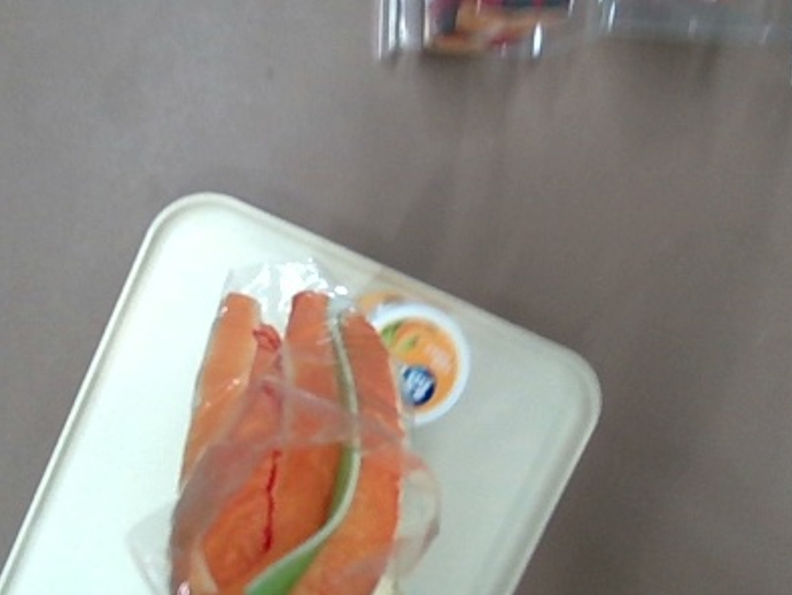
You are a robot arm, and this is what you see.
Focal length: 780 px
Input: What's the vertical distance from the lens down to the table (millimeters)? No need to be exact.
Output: 415 mm.
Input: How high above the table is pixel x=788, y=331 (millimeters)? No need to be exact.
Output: 0 mm.
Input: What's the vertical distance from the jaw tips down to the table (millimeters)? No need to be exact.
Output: 269 mm.
